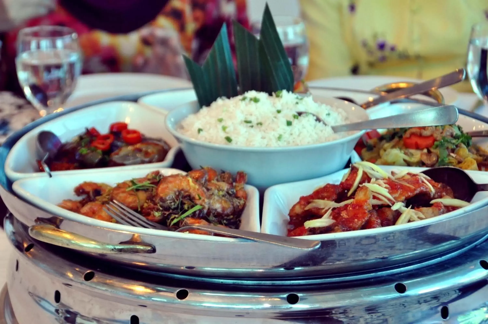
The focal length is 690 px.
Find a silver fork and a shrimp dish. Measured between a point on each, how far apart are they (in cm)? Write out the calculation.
Silver fork: at (250, 235), depth ~ 51.6 cm
Shrimp dish: at (169, 198), depth ~ 59.4 cm
Offset in the image plane ~ 7.3 cm
Depth offset = 59.4 - 51.6 = 7.8 cm
Total distance = sqrt(offset in the image plane**2 + depth offset**2) = sqrt(7.3**2 + 7.8**2) = 10.7 cm
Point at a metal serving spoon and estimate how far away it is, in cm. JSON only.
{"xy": [403, 119], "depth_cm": 65.0}
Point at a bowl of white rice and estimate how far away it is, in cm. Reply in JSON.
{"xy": [268, 136], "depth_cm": 68.6}
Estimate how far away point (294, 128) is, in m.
0.695
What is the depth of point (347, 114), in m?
0.763
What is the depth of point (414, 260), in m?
0.548
